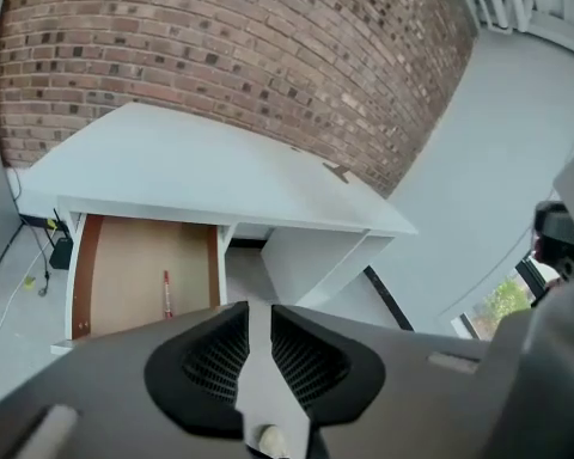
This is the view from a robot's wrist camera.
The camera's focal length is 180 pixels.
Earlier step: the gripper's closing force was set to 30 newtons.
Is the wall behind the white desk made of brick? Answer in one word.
Yes
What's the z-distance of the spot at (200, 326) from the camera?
0.073 m
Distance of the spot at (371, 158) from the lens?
1.195 m
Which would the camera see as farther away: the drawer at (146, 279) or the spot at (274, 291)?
the spot at (274, 291)
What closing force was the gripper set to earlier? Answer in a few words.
30 newtons
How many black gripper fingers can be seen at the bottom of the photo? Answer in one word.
Two
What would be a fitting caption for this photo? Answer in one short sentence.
A robot gripper faces a white desk with an open drawer holding a red pen-like object.
